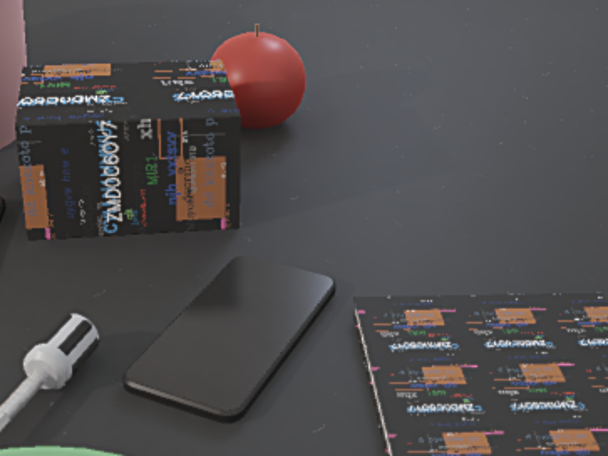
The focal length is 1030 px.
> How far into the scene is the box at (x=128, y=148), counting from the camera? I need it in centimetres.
65.1 centimetres
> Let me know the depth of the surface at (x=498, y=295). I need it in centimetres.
61.7 centimetres
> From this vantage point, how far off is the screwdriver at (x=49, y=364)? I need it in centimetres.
52.4 centimetres
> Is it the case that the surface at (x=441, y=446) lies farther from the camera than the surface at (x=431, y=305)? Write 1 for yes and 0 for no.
0
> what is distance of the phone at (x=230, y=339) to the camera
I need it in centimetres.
57.1 centimetres
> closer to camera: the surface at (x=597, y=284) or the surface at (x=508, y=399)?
The surface at (x=508, y=399)
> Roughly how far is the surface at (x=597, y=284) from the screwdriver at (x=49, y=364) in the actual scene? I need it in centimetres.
34.3 centimetres
